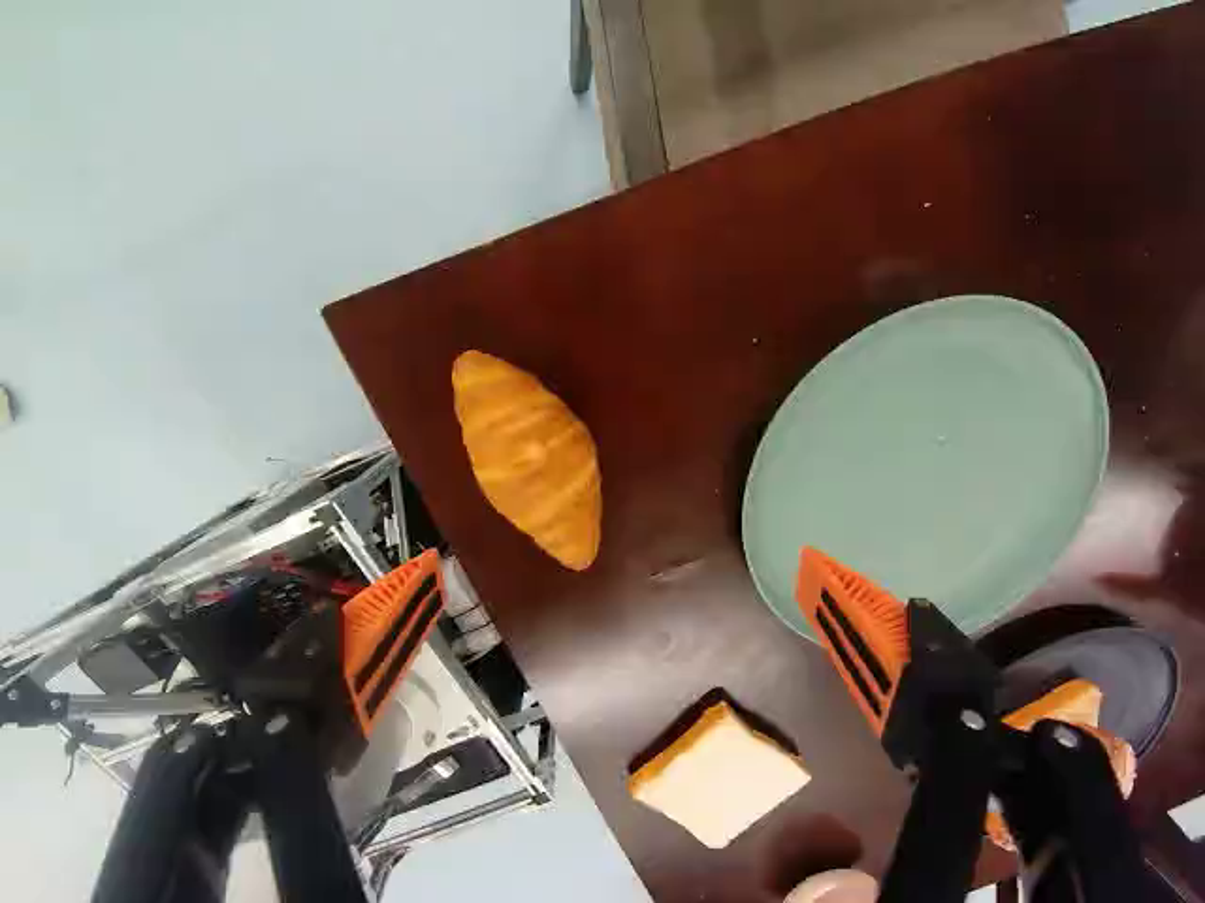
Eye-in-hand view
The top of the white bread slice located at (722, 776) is 0.021 m above the tabletop.
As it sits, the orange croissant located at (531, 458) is 0.045 m tall.
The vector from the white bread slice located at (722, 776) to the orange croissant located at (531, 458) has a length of 0.320 m.
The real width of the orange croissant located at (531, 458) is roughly 0.067 m.
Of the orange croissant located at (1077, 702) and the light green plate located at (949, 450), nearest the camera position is the light green plate.
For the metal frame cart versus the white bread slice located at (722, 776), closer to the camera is the white bread slice.
